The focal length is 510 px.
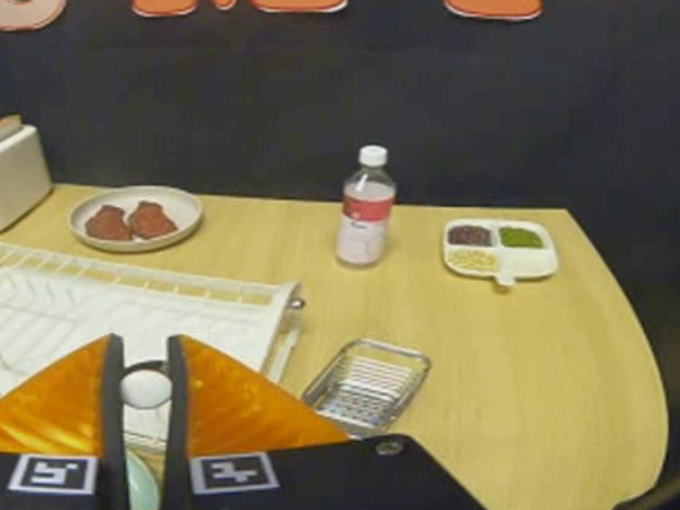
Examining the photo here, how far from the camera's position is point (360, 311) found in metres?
0.587

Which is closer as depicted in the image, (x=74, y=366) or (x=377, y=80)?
(x=74, y=366)

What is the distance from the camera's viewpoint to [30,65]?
0.783 m

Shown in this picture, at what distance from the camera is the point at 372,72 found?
0.753 m

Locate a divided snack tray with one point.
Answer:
(500, 248)

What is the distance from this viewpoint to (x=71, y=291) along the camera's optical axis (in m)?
0.549

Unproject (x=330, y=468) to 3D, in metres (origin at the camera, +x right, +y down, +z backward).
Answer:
(0.002, 0.043, -0.085)

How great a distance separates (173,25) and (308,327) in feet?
1.921

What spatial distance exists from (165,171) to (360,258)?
45.1 centimetres

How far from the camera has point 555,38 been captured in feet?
2.308

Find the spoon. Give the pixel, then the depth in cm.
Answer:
[145,388], 12.6 cm

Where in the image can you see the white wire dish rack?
[54, 314]

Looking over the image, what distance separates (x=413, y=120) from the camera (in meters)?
0.789

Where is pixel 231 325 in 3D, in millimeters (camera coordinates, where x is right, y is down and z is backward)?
(-110, 86, -534)

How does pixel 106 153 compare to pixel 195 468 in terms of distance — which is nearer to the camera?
pixel 195 468

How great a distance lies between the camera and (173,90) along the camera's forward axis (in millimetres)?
789

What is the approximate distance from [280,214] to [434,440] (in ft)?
1.493

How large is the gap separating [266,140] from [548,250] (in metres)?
0.494

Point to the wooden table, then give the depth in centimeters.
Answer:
(525, 396), 48.1 centimeters

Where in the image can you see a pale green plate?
(142, 498)

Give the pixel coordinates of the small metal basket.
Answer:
(366, 383)

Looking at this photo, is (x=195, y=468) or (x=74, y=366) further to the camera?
(x=74, y=366)

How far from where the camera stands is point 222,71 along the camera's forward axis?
0.765 metres
